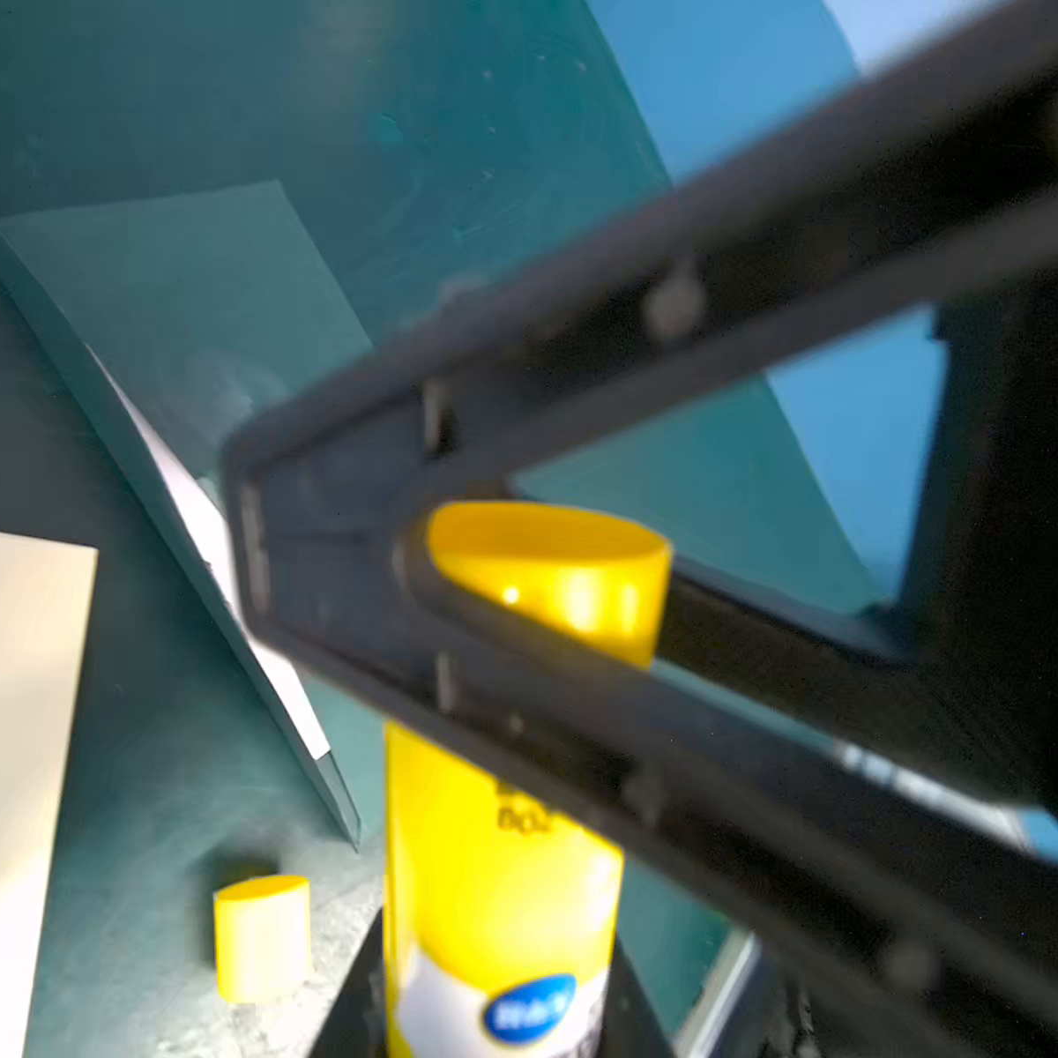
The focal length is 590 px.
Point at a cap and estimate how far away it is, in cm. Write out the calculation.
Location: (262, 933)
Edge pixels: (215, 940), (310, 937)
Size in pixels = sqrt((310 - 215)^2 + (940 - 937)^2) = 95 px
True size ≈ 2.6 cm
Distance from the camera = focal length * true size / size in pixels = 590 * 2.6 / 95 = 16.1 cm
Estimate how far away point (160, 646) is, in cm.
18.2
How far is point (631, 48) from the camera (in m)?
0.394
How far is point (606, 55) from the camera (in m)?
0.394
